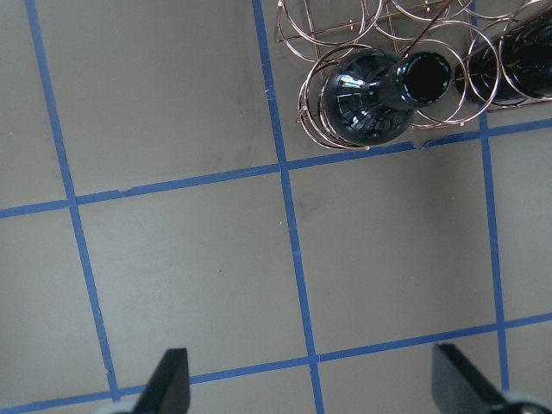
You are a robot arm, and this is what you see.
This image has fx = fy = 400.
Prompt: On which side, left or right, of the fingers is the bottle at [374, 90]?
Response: right

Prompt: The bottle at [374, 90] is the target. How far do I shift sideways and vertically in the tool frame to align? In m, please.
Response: right: 0.05, up: 0.13

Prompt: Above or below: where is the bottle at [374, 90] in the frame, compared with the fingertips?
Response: above

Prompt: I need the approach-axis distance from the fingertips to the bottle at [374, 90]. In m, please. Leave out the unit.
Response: 0.12

